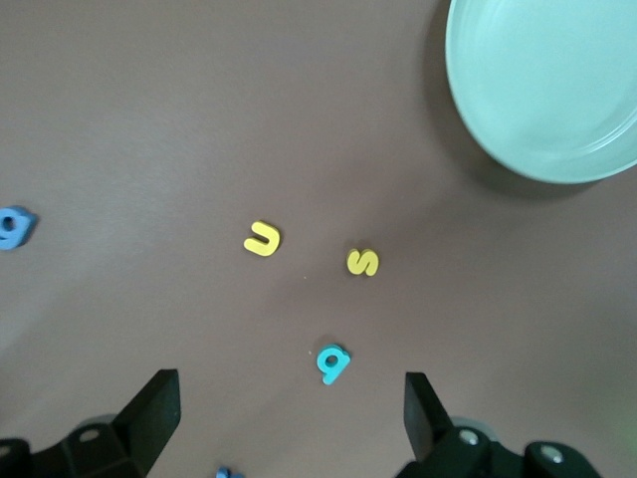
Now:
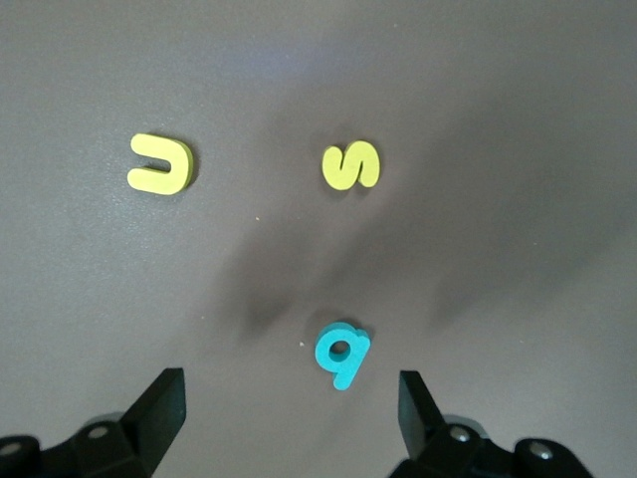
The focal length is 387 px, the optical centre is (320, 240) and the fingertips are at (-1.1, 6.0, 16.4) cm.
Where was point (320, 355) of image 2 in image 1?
[319, 361]
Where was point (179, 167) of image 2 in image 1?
[273, 243]
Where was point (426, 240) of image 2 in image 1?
[395, 309]
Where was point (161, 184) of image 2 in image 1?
[261, 249]
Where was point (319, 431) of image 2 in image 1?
[307, 408]
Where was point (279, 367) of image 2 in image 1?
[292, 363]
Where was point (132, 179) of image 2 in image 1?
[246, 244]
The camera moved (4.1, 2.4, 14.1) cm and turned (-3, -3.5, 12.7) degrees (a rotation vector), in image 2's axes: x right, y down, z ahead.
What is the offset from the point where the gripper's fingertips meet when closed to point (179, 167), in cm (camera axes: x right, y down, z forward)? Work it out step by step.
Match in image 1: (273, 243)
Lens distortion: small
Without the rotation = (273, 243) rotated by (3, 3.5, -12.7) degrees = (296, 231)
Parallax in x = 296 - 179 = 117 px
Pixels from centre = 296 - 320 = -24 px
Depth = (focal length * move right - pixels from centre * move ahead) / parallax = (387 * 4.1 - (-24) * 14.1) / 117 = (1586.7 - (-338.4)) / 117 = 1925.1 / 117 = 16.5 cm
Right of the camera = (x - centre x) * depth / focal length = (179 - 320) * 16.5 / 387 = -6.0 cm
Down from the camera = (y - centre y) * depth / focal length = (167 - 240) * 16.5 / 387 = -3.1 cm
From the fingertips = (right, down, depth) - fingertips = (-6.0, -3.1, 16.5) - (-1.1, 6.0, 16.4) = (-4.9, -9.1, 0.1) cm
Between the fingers? no
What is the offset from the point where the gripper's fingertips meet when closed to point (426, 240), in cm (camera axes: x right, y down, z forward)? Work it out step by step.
Match in image 1: (395, 309)
Lens distortion: small
Without the rotation = (395, 309) rotated by (3, 3.5, -12.7) degrees = (430, 268)
Parallax in y = 268 - 240 = 28 px
Pixels from centre = 268 - 240 = 28 px
Depth = (focal length * move down - pixels from centre * move ahead) / parallax = (387 * 2.4 - 28 * 14.1) / 28 = (928.8 - 394.8) / 28 = 534 / 28 = 19.1 cm
Right of the camera = (x - centre x) * depth / focal length = (426 - 320) * 19.1 / 387 = 5.2 cm
Down from the camera = (y - centre y) * depth / focal length = (240 - 240) * 19.1 / 387 = 0.0 cm
From the fingertips = (right, down, depth) - fingertips = (5.2, 0.0, 19.1) - (-1.1, 6.0, 16.4) = (6.3, -6.0, 2.7) cm
Between the fingers? no
